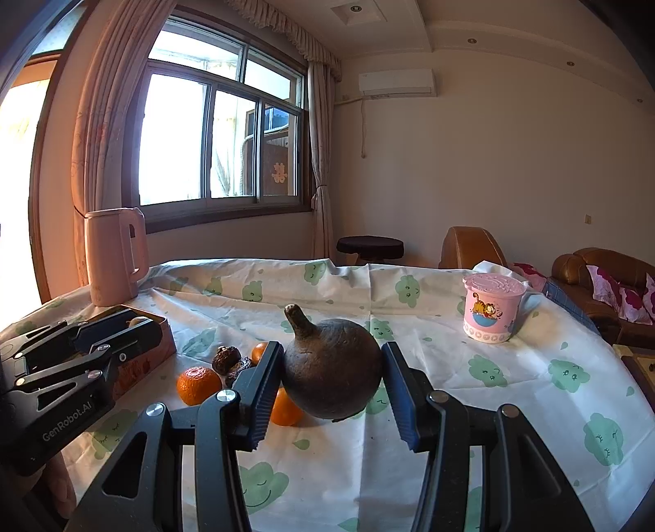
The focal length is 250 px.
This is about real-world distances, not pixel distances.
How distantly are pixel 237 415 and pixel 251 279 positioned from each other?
0.426 meters

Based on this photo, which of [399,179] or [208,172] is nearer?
[208,172]

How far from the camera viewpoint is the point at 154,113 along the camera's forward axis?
937mm

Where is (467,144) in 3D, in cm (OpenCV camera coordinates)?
(131.2, -131.0, 187.2)

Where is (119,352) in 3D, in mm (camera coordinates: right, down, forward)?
(-118, 40, 100)

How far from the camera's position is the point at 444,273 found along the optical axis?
1.465ft

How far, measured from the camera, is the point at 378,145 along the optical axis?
226.5cm

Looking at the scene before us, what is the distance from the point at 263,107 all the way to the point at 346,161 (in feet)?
3.567

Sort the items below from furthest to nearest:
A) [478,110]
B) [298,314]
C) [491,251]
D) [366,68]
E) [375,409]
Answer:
1. [366,68]
2. [478,110]
3. [491,251]
4. [375,409]
5. [298,314]

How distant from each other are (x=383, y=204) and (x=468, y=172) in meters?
0.935

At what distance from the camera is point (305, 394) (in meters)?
0.094

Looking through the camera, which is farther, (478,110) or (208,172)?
(478,110)

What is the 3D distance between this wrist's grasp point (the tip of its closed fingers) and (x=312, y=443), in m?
0.108

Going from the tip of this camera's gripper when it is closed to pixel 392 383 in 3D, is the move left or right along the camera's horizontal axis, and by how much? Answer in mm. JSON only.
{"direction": "right", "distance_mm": 24}

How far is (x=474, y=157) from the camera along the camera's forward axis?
6.184ft

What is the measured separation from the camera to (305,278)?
0.469m

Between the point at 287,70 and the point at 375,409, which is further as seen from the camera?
the point at 287,70

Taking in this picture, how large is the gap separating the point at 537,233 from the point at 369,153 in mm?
1895

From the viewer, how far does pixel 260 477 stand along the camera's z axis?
0.139 meters

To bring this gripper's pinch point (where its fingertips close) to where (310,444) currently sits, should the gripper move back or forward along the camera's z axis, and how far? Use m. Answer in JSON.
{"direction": "forward", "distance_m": 0.045}

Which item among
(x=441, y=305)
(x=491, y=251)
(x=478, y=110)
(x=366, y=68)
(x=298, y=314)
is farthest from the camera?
(x=366, y=68)

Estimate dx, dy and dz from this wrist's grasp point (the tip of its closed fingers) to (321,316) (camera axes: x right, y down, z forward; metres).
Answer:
(-0.014, 0.021, 0.278)

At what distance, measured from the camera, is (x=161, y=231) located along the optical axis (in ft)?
3.709

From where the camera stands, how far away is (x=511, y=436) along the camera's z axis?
0.049 m

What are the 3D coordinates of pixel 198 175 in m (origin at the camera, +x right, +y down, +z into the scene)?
(-0.863, -0.696, 1.379)

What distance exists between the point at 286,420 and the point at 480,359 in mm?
250

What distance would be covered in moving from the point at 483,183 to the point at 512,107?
0.953m
